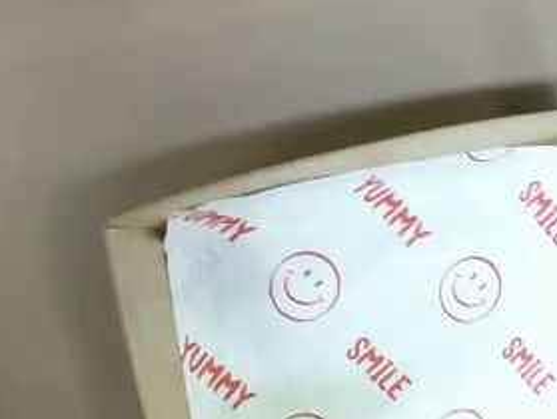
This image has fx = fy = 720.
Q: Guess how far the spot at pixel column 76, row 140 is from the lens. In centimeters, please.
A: The spot at pixel column 76, row 140 sits about 16.3 cm away.
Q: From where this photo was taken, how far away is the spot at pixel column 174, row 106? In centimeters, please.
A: I'd say 16.5 cm.
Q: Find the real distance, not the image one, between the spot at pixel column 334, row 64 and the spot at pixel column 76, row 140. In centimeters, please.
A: Best guess: 6.3 cm.
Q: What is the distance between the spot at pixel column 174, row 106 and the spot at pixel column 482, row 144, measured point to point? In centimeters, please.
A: Estimated: 7.2 cm.
